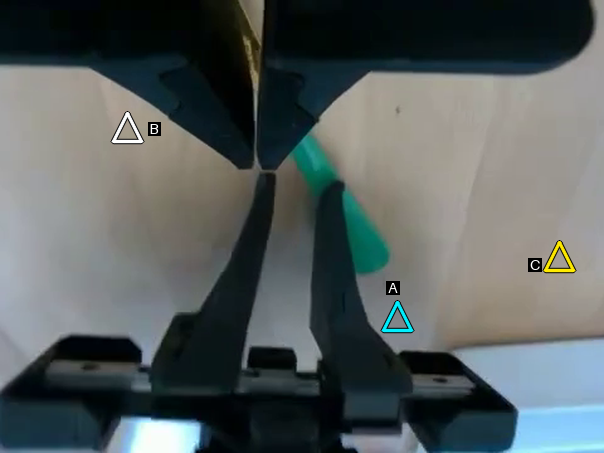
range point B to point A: 16.6 centimeters.
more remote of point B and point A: Point A.
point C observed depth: 20.3 centimeters.
